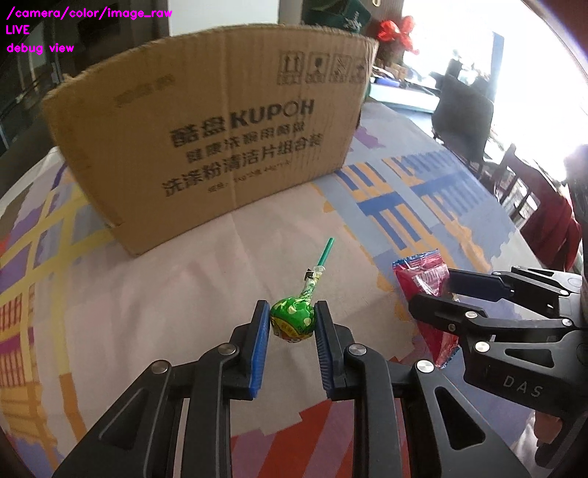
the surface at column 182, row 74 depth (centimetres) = 7.8
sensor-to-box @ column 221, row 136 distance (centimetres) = 12.5
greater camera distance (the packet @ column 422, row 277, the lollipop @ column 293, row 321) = packet
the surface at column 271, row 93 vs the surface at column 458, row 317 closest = surface at column 458, row 317
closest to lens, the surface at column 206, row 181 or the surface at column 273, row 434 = surface at column 273, row 434
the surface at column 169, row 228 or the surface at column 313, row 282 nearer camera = surface at column 313, row 282
